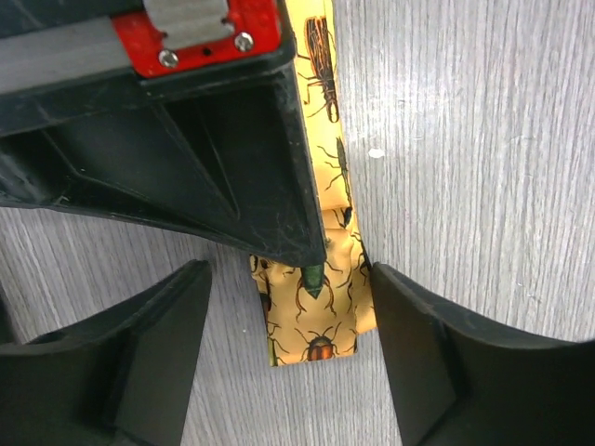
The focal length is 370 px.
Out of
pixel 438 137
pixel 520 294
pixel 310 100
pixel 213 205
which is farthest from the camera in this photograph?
pixel 520 294

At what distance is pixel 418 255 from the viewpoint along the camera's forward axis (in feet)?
0.516

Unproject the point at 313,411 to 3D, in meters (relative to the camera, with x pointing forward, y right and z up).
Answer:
(0.182, 0.008, -0.094)

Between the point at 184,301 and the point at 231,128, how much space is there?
0.062 meters

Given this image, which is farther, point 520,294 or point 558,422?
point 520,294

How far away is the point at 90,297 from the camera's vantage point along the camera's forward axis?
0.156 metres

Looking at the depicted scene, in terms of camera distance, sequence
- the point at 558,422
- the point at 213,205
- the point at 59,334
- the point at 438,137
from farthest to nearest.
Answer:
the point at 438,137
the point at 213,205
the point at 59,334
the point at 558,422

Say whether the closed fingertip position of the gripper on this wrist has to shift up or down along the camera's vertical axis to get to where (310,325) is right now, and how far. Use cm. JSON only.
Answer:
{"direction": "down", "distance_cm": 2.2}

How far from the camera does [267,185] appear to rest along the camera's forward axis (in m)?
0.088

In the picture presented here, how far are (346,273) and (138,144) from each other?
8.8cm

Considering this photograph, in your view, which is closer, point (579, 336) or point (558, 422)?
point (558, 422)

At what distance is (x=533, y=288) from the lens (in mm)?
166

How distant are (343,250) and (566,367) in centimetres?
9.3

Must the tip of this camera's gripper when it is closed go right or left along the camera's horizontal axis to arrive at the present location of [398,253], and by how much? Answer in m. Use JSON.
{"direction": "right", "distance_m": 0.046}

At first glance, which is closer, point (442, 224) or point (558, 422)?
point (558, 422)

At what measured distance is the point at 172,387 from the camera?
0.332 ft

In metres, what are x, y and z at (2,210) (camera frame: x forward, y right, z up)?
(0.142, -0.117, 0.006)

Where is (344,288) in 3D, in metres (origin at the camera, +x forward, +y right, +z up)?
(0.142, 0.018, -0.025)

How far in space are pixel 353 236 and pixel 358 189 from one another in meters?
0.022

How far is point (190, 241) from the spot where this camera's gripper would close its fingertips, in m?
0.043

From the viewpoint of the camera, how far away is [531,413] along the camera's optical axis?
0.177ft

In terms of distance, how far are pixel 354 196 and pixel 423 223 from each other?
1.26 inches

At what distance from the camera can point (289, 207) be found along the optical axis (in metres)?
0.097

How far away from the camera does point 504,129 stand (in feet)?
0.466

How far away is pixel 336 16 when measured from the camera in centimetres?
12.6

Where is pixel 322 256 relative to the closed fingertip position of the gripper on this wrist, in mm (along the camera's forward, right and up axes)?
(-32, 11, 8)

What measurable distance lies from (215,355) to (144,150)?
0.116 m
